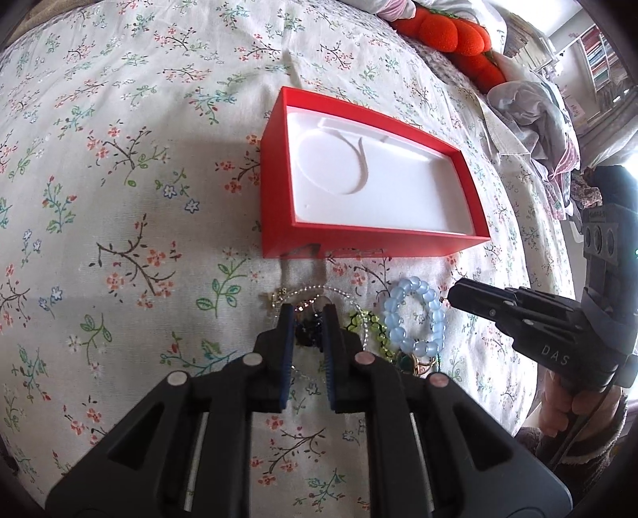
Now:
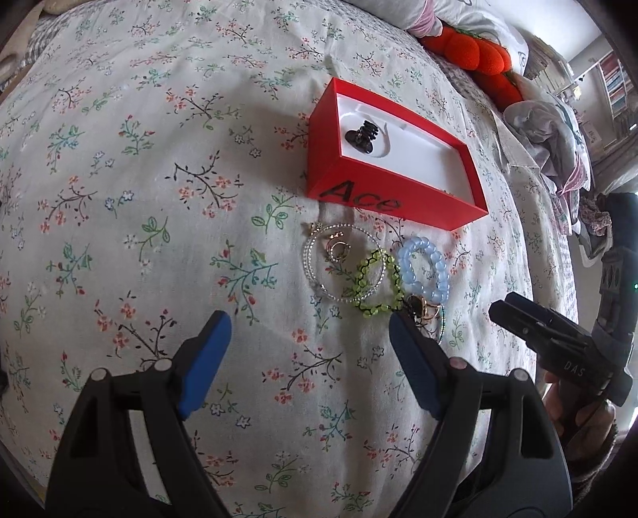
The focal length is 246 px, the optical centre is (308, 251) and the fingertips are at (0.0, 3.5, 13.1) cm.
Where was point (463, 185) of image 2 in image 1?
[460, 207]
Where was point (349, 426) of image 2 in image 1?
[341, 488]
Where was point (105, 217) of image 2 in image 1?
[44, 318]
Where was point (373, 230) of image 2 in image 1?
[352, 285]
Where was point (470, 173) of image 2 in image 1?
[467, 187]
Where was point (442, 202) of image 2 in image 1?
[435, 240]
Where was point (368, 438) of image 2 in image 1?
[361, 496]
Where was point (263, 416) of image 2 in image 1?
[249, 497]
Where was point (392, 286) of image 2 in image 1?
[378, 348]
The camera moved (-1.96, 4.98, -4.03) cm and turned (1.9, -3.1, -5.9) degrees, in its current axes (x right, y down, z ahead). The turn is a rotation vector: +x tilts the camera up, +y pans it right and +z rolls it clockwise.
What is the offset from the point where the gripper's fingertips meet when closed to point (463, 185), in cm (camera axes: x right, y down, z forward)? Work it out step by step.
Match in image 1: (460, 207)
Lens distortion: too large to triangulate
Depth ≈ 21.9 cm
Right of the camera ≈ 16.7 cm
Down from the camera ≈ -7.0 cm
Offset = (right, down, depth) − fingertips = (16.7, -7.0, 21.9) − (0.0, 3.5, 13.1) = (16.7, -10.5, 8.8) cm
If I closed now, would that point be between the fingertips? no
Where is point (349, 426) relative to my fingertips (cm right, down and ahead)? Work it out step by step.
Match in image 1: (341, 488)
Lens distortion: too large to triangulate
Depth ≈ 14.8 cm
Right of the camera ≈ 3.1 cm
Down from the camera ≈ 13.1 cm
Offset = (right, down, depth) − fingertips = (3.1, 13.1, 14.8) − (0.0, 3.5, 13.1) = (3.1, 9.6, 1.7) cm
If I closed now, would that point be between the fingertips? no
